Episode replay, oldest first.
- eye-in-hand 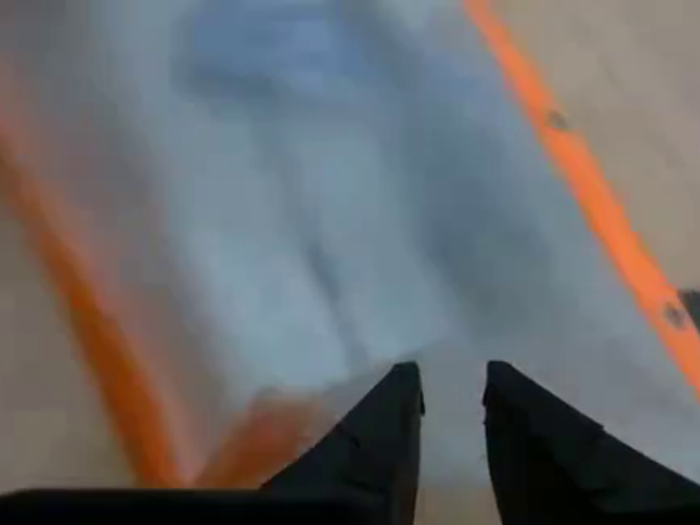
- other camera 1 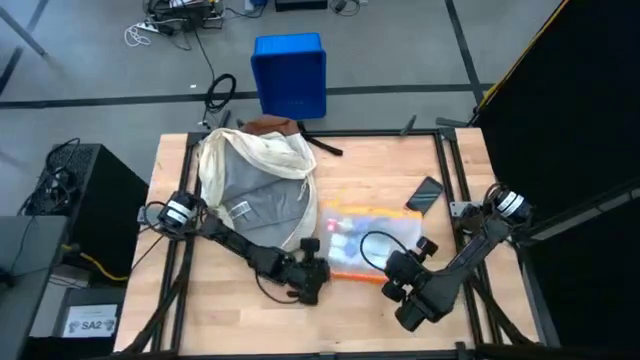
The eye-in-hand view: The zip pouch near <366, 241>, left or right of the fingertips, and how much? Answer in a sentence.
The TCP must translate sideways to align with the zip pouch near <366, 241>, by 26 mm left.
